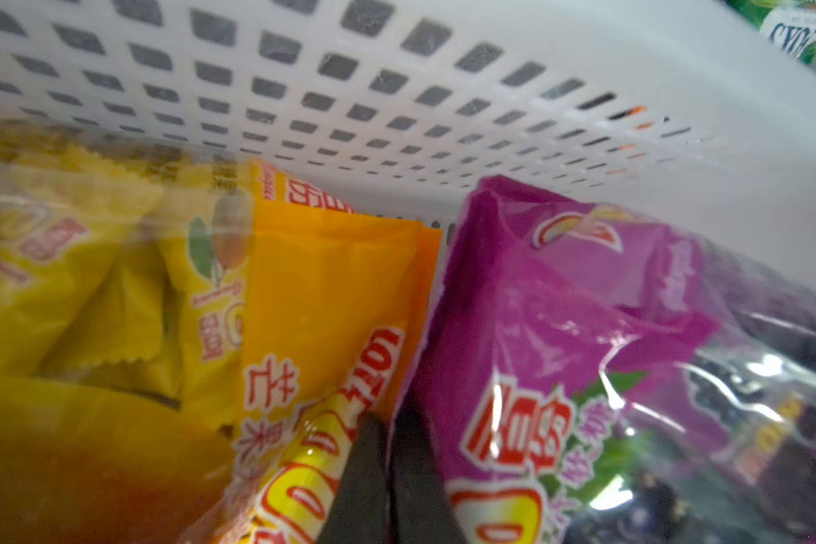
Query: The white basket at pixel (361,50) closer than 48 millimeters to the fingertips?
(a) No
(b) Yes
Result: a
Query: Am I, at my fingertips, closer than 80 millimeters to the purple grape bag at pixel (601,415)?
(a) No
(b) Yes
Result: b
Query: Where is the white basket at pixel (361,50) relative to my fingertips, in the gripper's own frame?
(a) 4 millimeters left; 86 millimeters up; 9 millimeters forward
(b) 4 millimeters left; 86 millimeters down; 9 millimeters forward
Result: a
